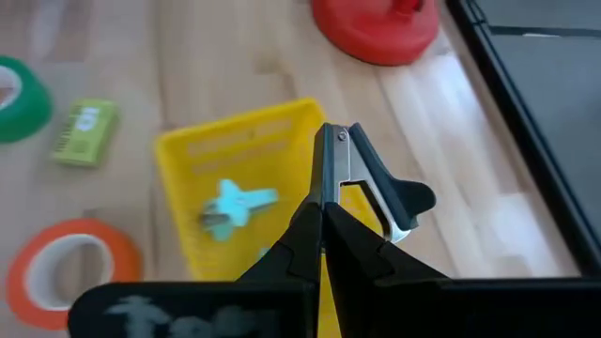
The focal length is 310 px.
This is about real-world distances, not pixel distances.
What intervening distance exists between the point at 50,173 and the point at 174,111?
98 millimetres

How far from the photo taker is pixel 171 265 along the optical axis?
8.36 inches

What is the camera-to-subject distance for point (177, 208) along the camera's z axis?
17.4cm

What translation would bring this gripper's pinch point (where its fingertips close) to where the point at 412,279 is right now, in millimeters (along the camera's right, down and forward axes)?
(12, 3, -50)

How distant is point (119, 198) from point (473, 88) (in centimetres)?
37.2

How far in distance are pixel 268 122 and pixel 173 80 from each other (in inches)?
4.47

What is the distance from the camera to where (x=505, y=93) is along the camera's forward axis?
1.109ft

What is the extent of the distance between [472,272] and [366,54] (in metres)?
0.230

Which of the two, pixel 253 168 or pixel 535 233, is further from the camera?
pixel 535 233

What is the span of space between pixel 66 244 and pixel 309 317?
0.211m

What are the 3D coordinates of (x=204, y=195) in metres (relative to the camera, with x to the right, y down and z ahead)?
(-0.072, 0.022, 0.232)

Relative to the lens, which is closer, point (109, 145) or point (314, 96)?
point (109, 145)

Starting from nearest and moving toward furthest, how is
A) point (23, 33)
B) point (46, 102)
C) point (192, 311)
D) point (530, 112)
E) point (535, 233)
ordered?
point (192, 311) < point (46, 102) < point (23, 33) < point (535, 233) < point (530, 112)

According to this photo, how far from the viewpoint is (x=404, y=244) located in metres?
0.258

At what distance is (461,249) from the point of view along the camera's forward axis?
0.877ft

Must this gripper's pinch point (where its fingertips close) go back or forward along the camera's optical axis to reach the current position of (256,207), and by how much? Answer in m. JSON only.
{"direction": "forward", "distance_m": 0.103}

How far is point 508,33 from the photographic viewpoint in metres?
1.275

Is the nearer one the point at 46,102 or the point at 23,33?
the point at 46,102

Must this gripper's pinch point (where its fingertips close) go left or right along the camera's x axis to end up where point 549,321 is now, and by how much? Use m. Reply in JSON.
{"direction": "right", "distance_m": 0.019}

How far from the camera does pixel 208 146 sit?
208mm

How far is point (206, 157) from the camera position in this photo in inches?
8.53

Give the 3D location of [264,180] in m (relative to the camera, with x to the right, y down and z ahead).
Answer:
(-0.028, 0.011, 0.248)

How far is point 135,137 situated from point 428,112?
0.915ft

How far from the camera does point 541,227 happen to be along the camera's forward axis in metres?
0.295

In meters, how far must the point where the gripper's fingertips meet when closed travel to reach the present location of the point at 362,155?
0.066

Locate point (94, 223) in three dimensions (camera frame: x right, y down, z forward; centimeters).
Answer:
(-12.8, 3.6, 19.0)

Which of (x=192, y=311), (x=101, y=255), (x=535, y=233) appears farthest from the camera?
(x=535, y=233)
